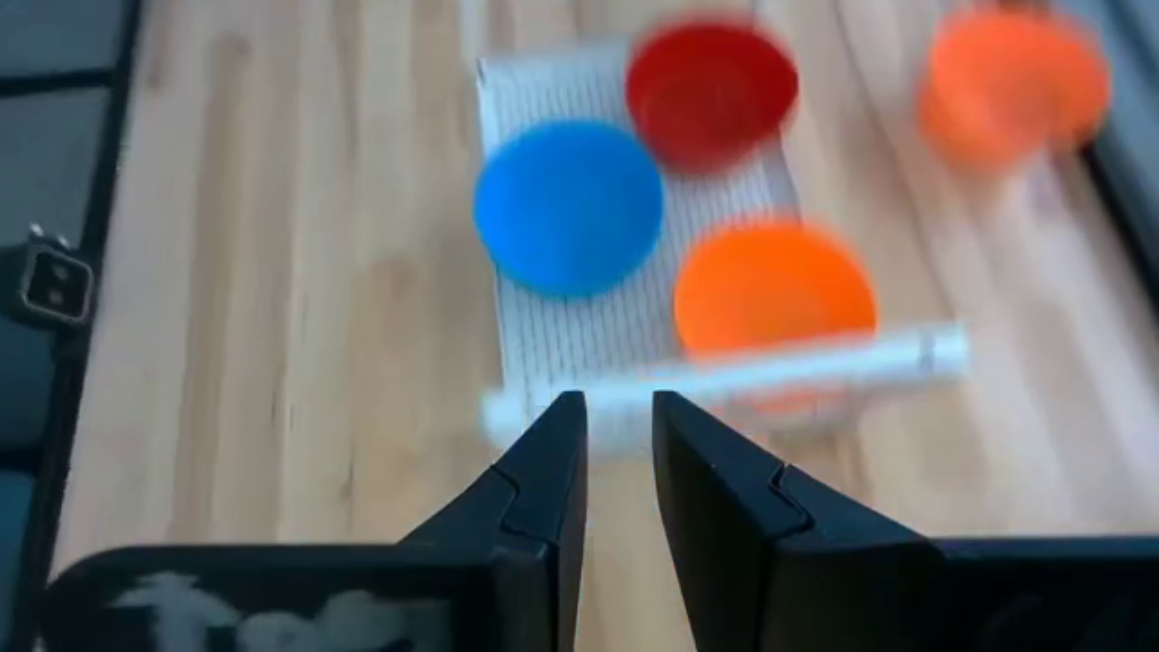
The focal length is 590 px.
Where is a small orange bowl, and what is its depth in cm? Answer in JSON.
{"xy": [1016, 93], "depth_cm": 44.5}
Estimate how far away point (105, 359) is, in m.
0.403
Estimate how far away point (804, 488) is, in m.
0.069
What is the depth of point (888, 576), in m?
0.042
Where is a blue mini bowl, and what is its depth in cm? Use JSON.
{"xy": [569, 191], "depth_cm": 42.1}
